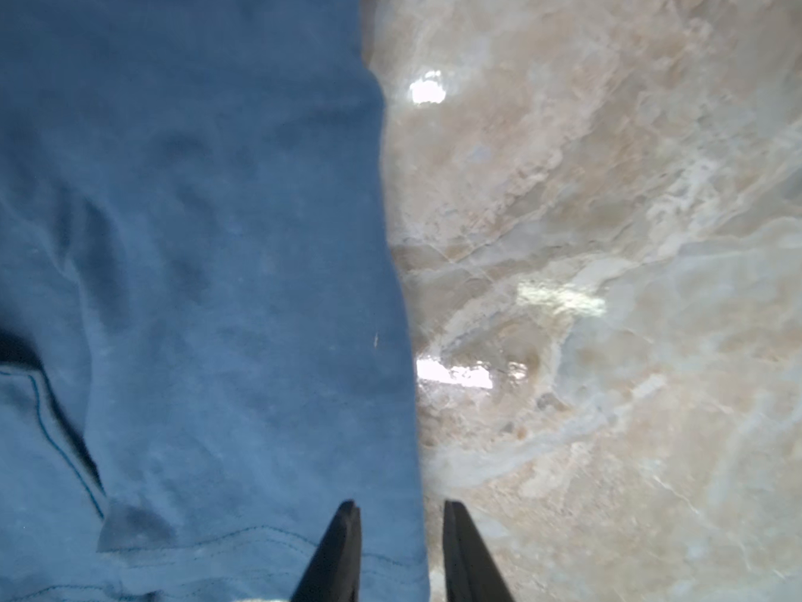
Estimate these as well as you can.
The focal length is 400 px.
By how much, and which way, is the blue cloth @ column 137, row 359 off to the side of the gripper?
[A] left by 8.7 cm
[B] right by 8.7 cm
Answer: [A] left by 8.7 cm
Determine if the end effector, advanced 7 cm along its pointing direction, would still be short of the blue cloth @ column 137, row 359.
[A] No
[B] Yes
Answer: [A] No
